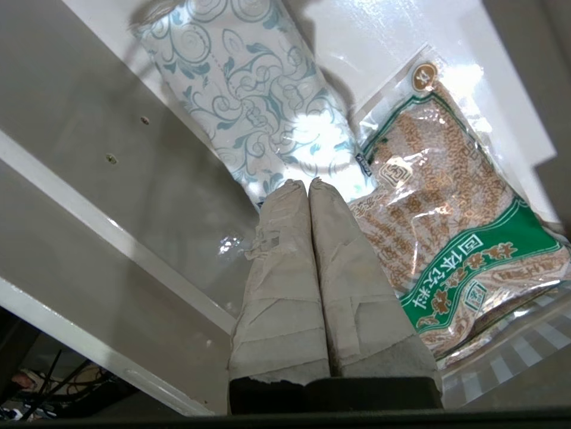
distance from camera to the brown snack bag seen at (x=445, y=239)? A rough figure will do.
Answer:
13 inches
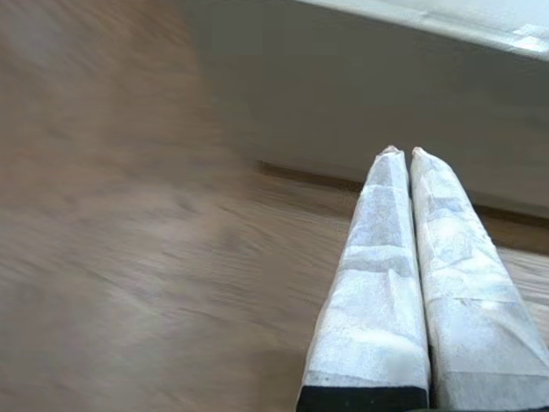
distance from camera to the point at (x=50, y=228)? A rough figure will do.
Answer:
41 inches
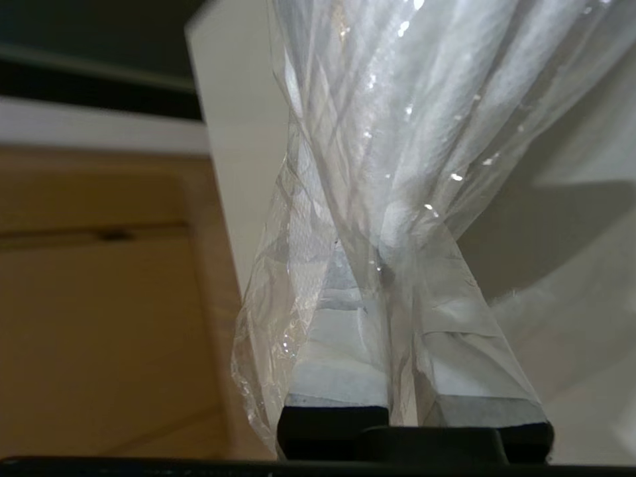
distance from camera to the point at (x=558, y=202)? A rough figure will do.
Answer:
8 inches
